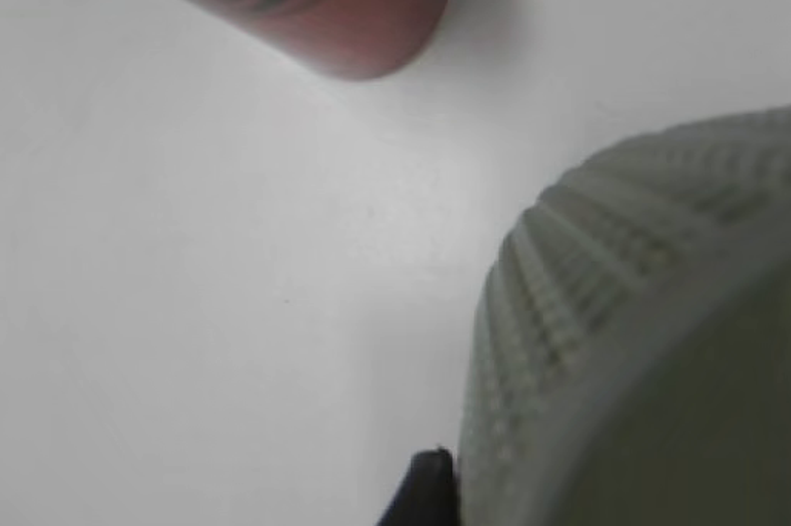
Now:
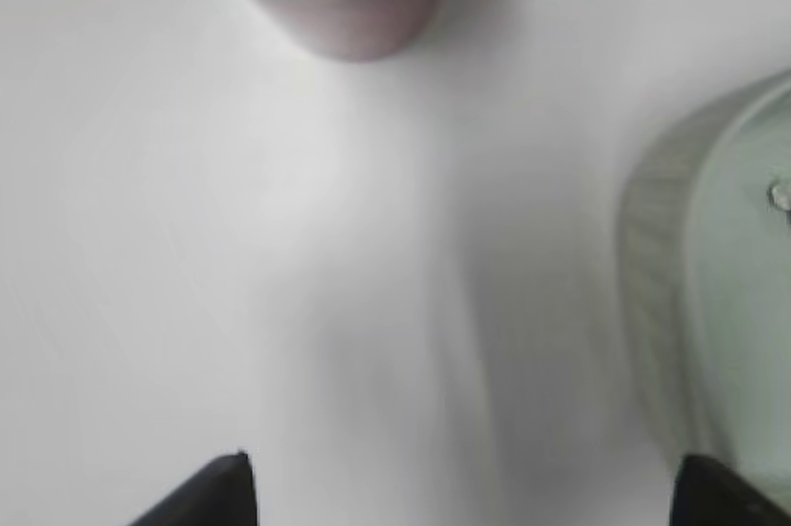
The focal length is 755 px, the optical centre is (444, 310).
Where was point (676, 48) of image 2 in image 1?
[742, 30]
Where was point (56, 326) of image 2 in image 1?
[112, 319]
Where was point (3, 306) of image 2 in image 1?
[66, 299]
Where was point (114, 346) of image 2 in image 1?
[164, 340]
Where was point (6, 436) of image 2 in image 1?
[68, 422]
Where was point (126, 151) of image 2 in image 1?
[175, 151]
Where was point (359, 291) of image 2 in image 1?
[398, 291]
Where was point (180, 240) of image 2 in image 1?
[225, 238]
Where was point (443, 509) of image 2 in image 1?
hidden
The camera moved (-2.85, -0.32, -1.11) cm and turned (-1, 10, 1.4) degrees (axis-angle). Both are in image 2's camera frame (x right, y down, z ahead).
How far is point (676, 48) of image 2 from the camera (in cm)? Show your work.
Same point in image 1: (742, 30)
Lens distortion: small
Corrected for the turn = (742, 30) rotated by (1, -10, -1.4) degrees = (593, 24)
Disparity in x = 593 - 676 = -83 px
Pixels from centre = 593 - 444 = 149 px
Depth = (focal length · move right - pixels from centre · move ahead) / disparity = (755 · (-2.85) - 149 · (-1.11)) / (-83) = (-2151.75 - (-165.39)) / (-83) = -1986.36 / (-83) = 23.9 cm
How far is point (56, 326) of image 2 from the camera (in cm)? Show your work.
Same point in image 1: (112, 319)
Lens distortion: small
Corrected for the turn = (112, 319) rotated by (1, -10, -1.4) degrees = (-60, 317)
Disparity in x = -60 - 56 = -116 px
Pixels from centre = -60 - 444 = -504 px
Depth = (focal length · move right - pixels from centre · move ahead) / disparity = (755 · (-2.85) - (-504) · (-1.11)) / (-116) = (-2151.75 - 559.44) / (-116) = -2711.19 / (-116) = 23.4 cm
